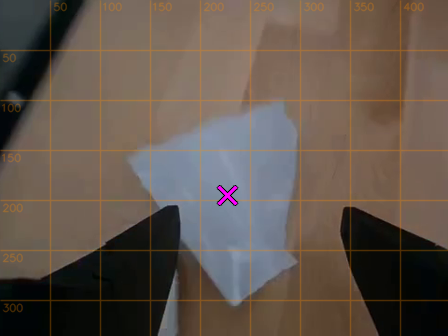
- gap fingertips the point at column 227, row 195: 4.2 cm.
